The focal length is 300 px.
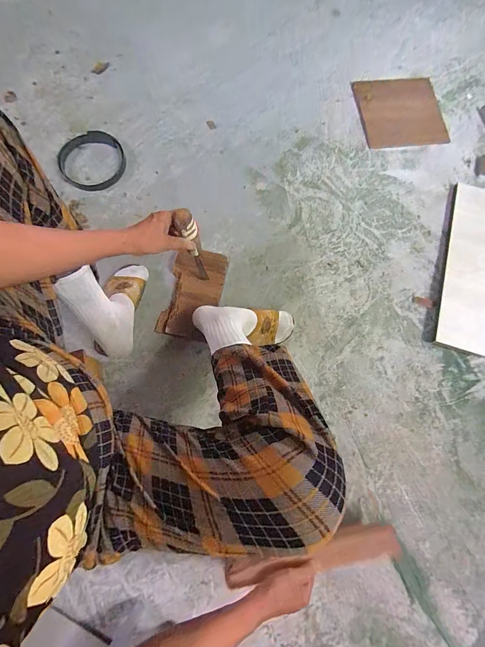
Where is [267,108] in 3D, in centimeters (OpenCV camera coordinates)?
(7.1, -59.2, 84.3)

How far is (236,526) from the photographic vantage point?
0.287 metres

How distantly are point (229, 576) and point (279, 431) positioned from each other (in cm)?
32.0

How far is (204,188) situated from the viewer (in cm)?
79.2

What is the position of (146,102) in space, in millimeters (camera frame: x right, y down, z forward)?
(-256, -592, 824)

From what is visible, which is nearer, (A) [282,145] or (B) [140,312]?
(B) [140,312]

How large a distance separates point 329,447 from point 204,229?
601 mm

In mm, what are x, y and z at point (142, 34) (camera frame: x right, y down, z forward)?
(-278, -807, 864)

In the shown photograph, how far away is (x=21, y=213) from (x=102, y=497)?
0.368 m

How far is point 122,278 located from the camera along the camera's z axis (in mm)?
677

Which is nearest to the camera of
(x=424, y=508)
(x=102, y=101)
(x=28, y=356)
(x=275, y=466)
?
(x=275, y=466)

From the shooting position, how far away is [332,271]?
74.8 centimetres

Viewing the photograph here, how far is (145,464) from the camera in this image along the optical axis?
1.163 feet

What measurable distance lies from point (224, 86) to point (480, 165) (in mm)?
727

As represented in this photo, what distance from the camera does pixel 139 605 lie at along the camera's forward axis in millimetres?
553

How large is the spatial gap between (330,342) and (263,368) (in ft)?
1.115

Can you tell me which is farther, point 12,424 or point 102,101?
point 102,101

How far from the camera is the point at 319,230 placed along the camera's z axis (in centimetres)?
77.2

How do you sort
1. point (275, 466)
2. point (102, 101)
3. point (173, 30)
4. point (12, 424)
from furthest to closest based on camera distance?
point (173, 30), point (102, 101), point (275, 466), point (12, 424)

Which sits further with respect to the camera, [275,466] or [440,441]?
[440,441]

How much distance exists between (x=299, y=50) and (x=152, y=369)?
998 millimetres

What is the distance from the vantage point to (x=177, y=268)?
0.721m

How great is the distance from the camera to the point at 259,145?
32.16 inches
